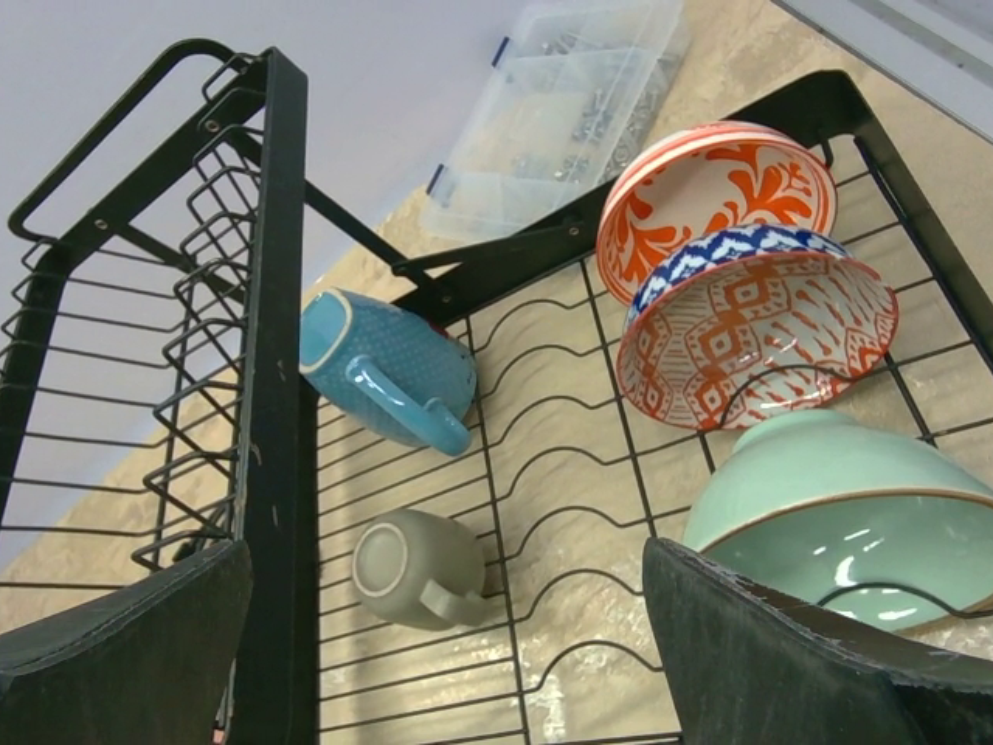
Prompt: For the teal bowl at 866,481, the stationary target, which direction must the small grey mug be moved horizontally in the image?
Response: right

Prompt: What 3D move in camera directions (left/right, up/down, forward/back) takes the small grey mug at 418,559 to the position of the blue cup at 391,371? I need it in inches.
Response: 0.7 left / 3.9 up / 1.4 forward

Prompt: Would carrying the teal bowl at 866,481 to the small grey mug move it farther from the camera or closer to the camera?
Response: farther

